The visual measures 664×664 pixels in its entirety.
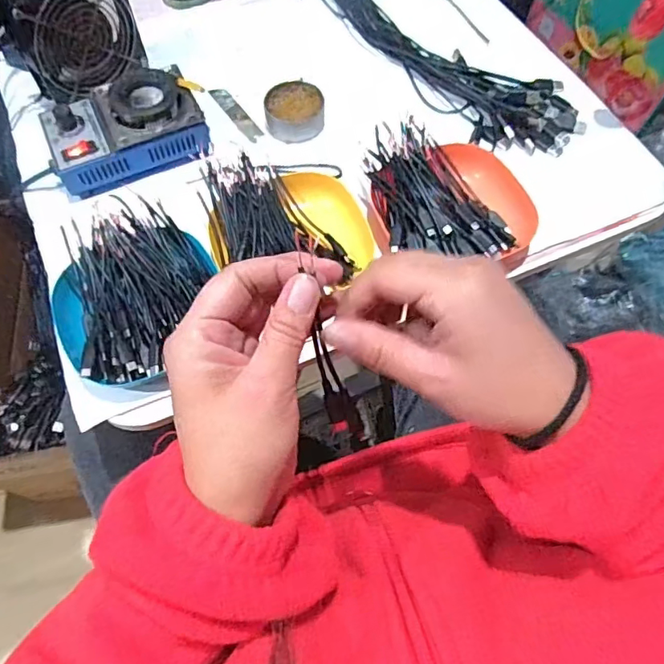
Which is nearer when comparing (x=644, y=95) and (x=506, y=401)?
(x=506, y=401)

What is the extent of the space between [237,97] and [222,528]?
0.51m

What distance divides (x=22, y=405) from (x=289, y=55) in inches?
22.87

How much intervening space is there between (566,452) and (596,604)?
2.96 inches

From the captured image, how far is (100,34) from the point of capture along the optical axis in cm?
56.6

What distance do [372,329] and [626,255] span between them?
782mm

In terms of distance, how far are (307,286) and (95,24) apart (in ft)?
1.60

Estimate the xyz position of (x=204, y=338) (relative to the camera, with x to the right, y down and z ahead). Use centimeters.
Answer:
(-5.7, 0.3, 23.8)

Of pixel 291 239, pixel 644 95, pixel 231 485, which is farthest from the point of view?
pixel 644 95

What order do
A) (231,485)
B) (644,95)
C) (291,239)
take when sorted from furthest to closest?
(644,95)
(291,239)
(231,485)

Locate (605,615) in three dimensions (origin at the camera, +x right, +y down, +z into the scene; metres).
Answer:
(0.126, 0.131, 0.248)

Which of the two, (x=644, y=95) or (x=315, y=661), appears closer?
(x=315, y=661)

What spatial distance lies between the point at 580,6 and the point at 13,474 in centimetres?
115.1

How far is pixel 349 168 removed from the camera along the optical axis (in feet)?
1.79

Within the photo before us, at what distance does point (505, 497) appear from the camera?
280 mm

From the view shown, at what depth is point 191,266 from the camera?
0.47m

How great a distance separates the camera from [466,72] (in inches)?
23.73

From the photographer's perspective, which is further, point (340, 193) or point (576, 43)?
point (576, 43)

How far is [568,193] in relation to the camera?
0.54m

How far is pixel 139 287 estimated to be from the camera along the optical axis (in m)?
0.46

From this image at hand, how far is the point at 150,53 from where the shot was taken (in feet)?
2.04

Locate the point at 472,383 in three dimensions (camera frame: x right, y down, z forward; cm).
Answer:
(6.4, 2.4, 24.8)

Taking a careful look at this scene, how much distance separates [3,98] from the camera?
0.61 meters
